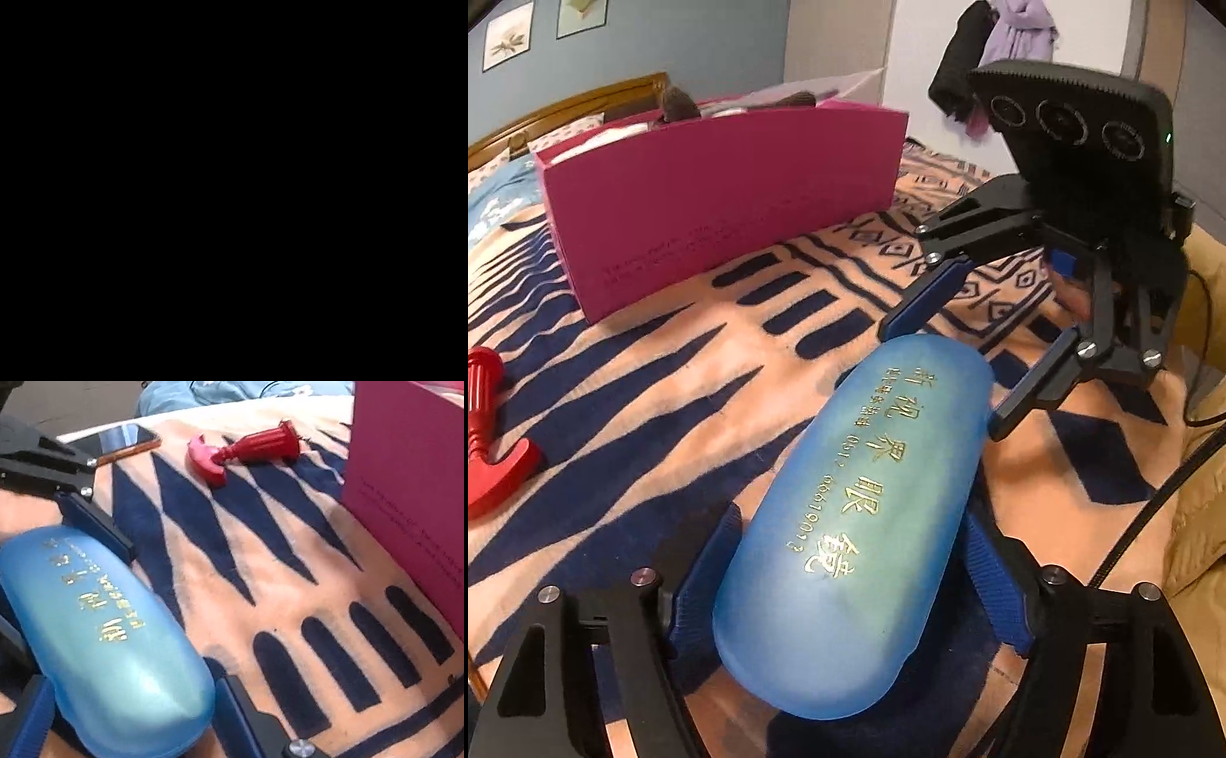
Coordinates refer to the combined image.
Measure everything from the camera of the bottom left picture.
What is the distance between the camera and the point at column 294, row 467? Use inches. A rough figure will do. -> I'd say 11 in.
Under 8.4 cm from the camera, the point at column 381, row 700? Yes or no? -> No.
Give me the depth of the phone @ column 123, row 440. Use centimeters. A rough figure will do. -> About 31 cm.
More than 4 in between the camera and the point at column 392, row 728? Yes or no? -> Yes.
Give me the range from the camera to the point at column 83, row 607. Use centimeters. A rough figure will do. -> The camera is 12 cm from the point at column 83, row 607.
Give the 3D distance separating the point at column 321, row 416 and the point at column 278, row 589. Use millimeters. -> They're about 311 mm apart.
